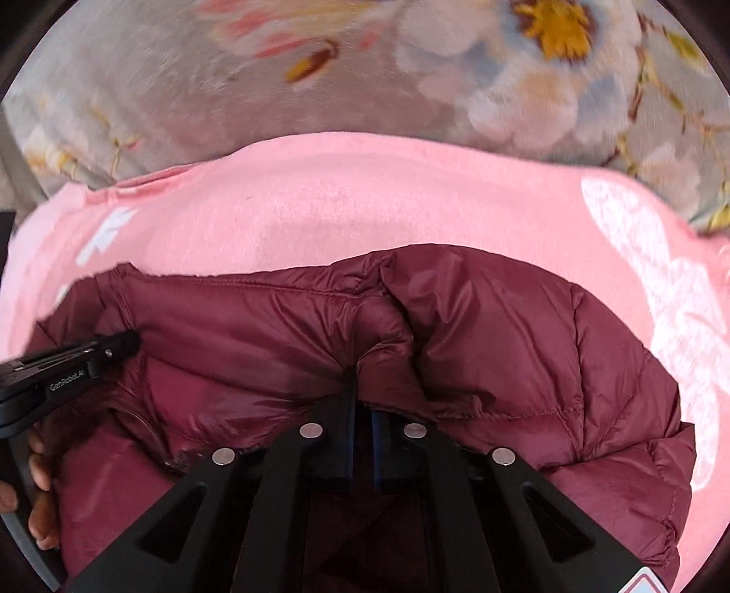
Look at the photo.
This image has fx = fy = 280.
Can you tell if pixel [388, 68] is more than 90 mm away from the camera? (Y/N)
Y
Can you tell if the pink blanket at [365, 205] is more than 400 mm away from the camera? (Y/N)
N
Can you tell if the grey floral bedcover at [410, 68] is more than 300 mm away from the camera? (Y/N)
N
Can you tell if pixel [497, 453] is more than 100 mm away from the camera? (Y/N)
N
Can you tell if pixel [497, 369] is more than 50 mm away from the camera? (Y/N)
Y
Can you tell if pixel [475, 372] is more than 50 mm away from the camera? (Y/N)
Y
